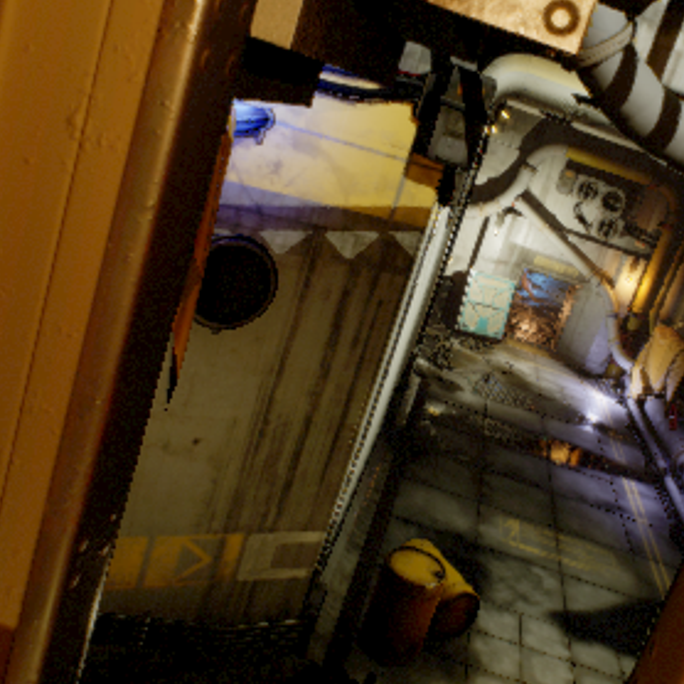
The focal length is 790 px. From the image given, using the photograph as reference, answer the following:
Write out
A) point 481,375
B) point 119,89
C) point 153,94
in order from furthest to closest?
point 481,375, point 119,89, point 153,94

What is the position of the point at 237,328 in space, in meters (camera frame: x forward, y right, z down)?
(7.02, -0.84, -0.13)

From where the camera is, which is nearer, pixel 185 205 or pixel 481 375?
pixel 185 205

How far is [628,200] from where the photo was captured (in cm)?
2320

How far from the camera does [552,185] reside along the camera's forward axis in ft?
78.7

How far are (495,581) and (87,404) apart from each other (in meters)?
11.4

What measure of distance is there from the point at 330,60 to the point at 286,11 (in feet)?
1.68

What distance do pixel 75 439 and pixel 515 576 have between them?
462 inches

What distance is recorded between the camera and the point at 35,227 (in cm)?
173

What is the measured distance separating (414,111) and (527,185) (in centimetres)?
1791

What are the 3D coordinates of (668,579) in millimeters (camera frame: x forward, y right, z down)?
(13503, 5873, 4248)

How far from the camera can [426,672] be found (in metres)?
9.84

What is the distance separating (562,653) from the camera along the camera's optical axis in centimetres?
1082

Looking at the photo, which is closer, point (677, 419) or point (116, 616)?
point (116, 616)

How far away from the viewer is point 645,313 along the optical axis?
23.9 m

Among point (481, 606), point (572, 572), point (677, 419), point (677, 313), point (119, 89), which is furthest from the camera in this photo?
point (677, 313)

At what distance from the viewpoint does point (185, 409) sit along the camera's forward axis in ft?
23.5

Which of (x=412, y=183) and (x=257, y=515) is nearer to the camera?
(x=412, y=183)

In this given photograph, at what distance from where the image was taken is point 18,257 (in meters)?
1.75

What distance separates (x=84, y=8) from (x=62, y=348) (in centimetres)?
69

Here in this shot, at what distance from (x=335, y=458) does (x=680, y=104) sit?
15.1ft

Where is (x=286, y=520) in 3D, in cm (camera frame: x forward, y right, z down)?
(809, -48, 175)

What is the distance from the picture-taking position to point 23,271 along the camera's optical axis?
5.78ft
